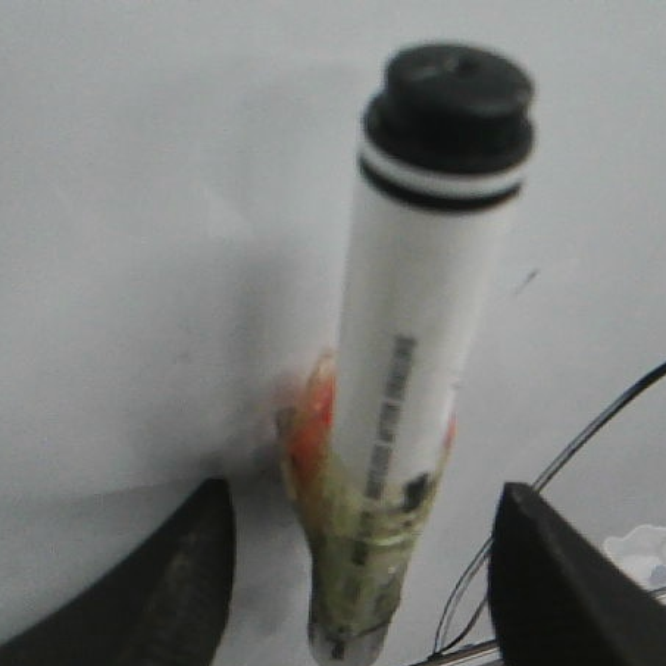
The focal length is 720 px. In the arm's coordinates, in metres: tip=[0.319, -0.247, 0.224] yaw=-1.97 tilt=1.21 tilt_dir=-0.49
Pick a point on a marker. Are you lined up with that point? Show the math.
Marker: at (447, 135)
Going straight down, the gripper lands at: (363, 529)
Error right in the picture ≈ -0.014 m, ignoring height (the point only appears right of the landing spot because of the viewpoint)
Error up in the picture ≈ -0.008 m, ignoring height (the point only appears above the landing spot because of the viewpoint)
Picture right, in the arm's axes = (cos(yaw), sin(yaw)) = (cos(-1.97), sin(-1.97)) = (-0.389, -0.921)
Picture up, in the arm's axes = (-sin(yaw), cos(yaw)) = (0.921, -0.389)
Move = error right * picture right + error up * picture up = -0.014 * (-0.389, -0.921) + (-0.008) * (0.921, -0.389) = (-0.002, 0.016) m
Target = tip + move = (0.319, -0.247) + (-0.002, 0.016) = (0.317, -0.231) m
Distance to move = sqrt((-0.002)^2 + 0.016^2) = 0.016 m
Lined up (within 0.02 m)? 0.016 < 0.02, so yes
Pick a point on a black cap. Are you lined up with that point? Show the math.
Black cap: at (450, 106)
Going straight down, the gripper lands at: (363, 529)
Error right in the picture ≈ -0.014 m, ignoring height (the point only appears right of the landing spot because of the viewpoint)
Error up in the picture ≈ -0.007 m, ignoring height (the point only appears above the landing spot because of the viewpoint)
Picture right, in the arm's axes = (cos(yaw), sin(yaw)) = (cos(-1.97), sin(-1.97)) = (-0.389, -0.921)
Picture up, in the arm's axes = (-sin(yaw), cos(yaw)) = (0.921, -0.389)
Move = error right * picture right + error up * picture up = -0.014 * (-0.389, -0.921) + (-0.007) * (0.921, -0.389) = (-0.001, 0.016) m
Target = tip + move = (0.319, -0.247) + (-0.001, 0.016) = (0.318, -0.231) m
Distance to move = sqrt((-0.001)^2 + 0.016^2) = 0.016 m
Lined up (within 0.02 m)? 0.016 < 0.02, so yes
